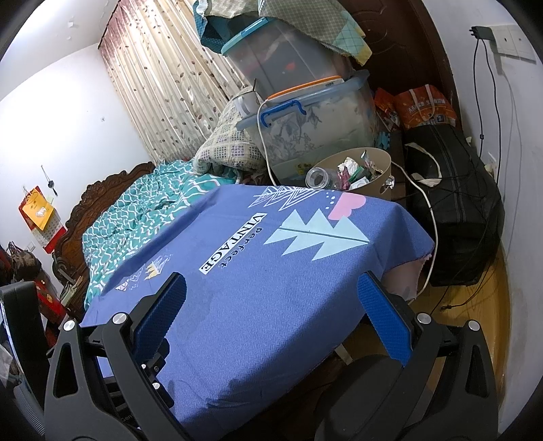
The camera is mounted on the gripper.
- In this picture, how far from the camera is the spot at pixel (439, 279)? No need to be exact.
- 63 centimetres or so.
- In this picture, how far from the camera is the blue cloth-covered table at pixel (271, 288)? No need to be exact.
- 26 centimetres or so.
- In this picture, how far from the camera is the black bag at pixel (451, 220)? No need to be exact.
- 45 centimetres or so.
- In this picture, how far from the camera is the spot at pixel (157, 131)? No need to be exact.
- 198 centimetres or so.
- In this picture, how far from the camera is the spot at pixel (326, 261)? No need to be exact.
- 25 centimetres or so.
- In this picture, how far from the camera is the spot at pixel (285, 279)? No need to be exact.
- 26 centimetres or so.
- What's the distance to the spot at pixel (310, 249) from the camera position? No need to be exact.
- About 28 centimetres from the camera.
